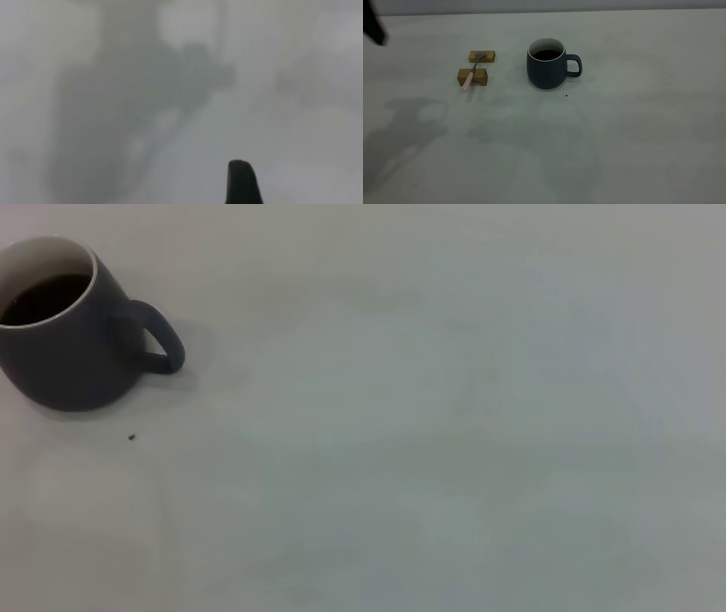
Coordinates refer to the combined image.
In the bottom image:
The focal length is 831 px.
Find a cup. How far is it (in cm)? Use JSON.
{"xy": [63, 331], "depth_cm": 48.9}
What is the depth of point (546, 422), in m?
0.55
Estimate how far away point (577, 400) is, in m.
0.55
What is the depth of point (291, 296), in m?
0.60
